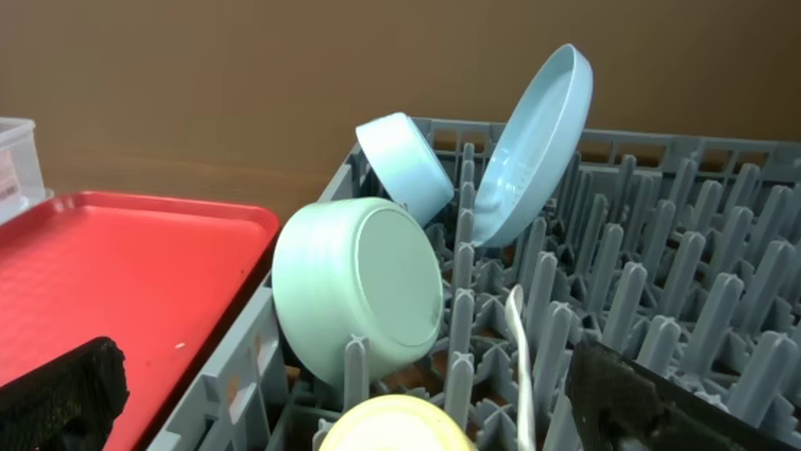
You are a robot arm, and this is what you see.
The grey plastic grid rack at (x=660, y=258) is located 0.40 m from the end effector's fingertips.
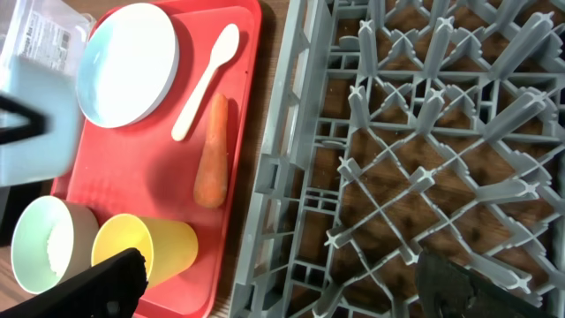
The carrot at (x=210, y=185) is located 0.22 m from the end effector's fingertips.
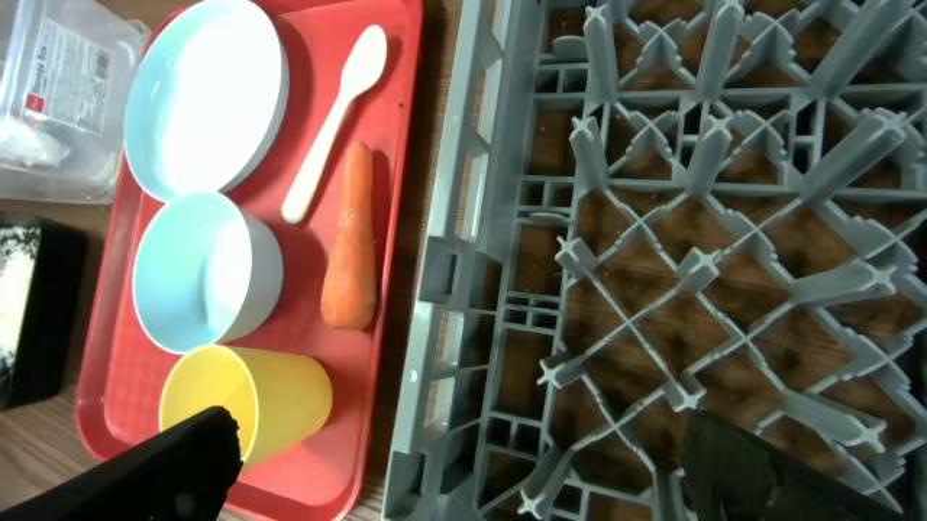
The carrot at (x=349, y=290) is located 0.22 m from the end effector's fingertips.
